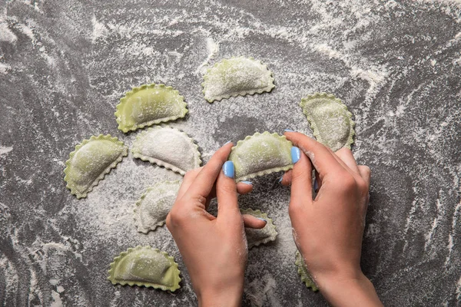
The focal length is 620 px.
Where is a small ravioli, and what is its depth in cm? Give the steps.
Pixel: (149, 107)
Opposite edges: (115, 115), (184, 98)
Apparent span = √((184 - 115)² + (115 - 98)²) = 71 px
Real span ≈ 7.2 cm
Distance from the camera = focal length × real span / apparent span = 620 × 7.2 / 71 = 62.9 cm
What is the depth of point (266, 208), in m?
0.62
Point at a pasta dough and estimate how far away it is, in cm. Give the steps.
Pixel: (145, 269)
Opposite edges: (111, 265), (179, 273)
Apparent span = √((179 - 111)² + (273 - 265)²) = 68 px
Real span ≈ 6.9 cm
Distance from the camera = focal length × real span / apparent span = 620 × 6.9 / 68 = 62.9 cm
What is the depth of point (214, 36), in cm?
64.2
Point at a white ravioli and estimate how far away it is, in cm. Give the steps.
Pixel: (167, 149)
Opposite edges: (136, 140), (200, 160)
Apparent span = √((200 - 136)² + (160 - 140)²) = 67 px
Real span ≈ 6.9 cm
Distance from the camera = focal length × real span / apparent span = 620 × 6.9 / 67 = 63.9 cm
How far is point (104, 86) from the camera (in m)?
0.64
